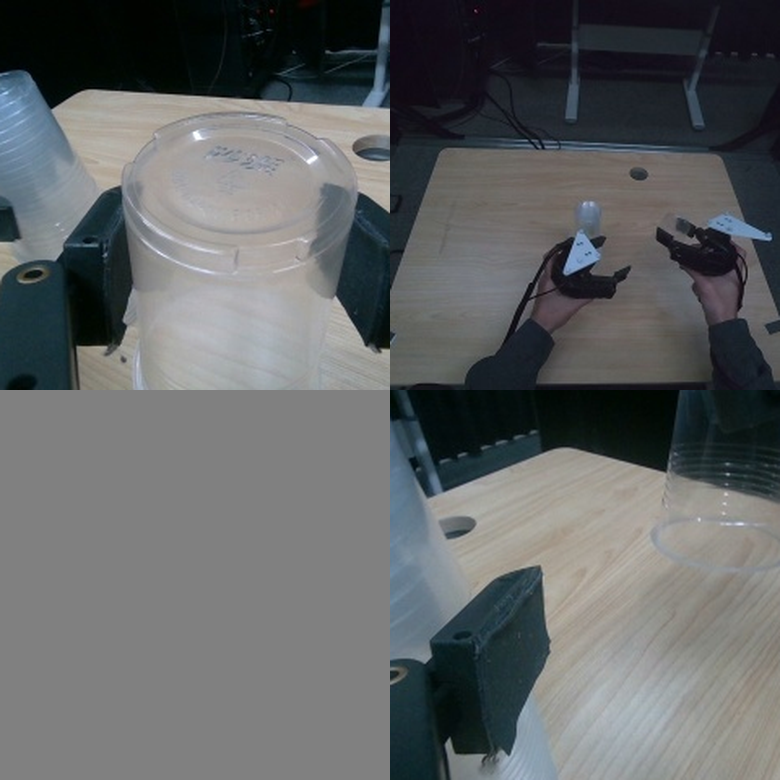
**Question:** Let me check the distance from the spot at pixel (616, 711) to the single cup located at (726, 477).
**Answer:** 6 inches.

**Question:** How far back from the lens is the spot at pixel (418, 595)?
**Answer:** 4 inches.

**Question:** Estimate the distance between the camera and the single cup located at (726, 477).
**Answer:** 6 inches.

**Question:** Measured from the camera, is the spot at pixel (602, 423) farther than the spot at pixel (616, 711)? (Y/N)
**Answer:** Y.

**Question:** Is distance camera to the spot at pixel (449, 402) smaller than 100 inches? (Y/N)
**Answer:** Y.

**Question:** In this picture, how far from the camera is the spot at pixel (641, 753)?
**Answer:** 8 inches.

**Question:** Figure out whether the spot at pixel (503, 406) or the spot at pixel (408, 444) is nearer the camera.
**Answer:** The spot at pixel (408, 444).

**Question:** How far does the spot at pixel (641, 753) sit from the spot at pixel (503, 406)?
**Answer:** 100 inches.

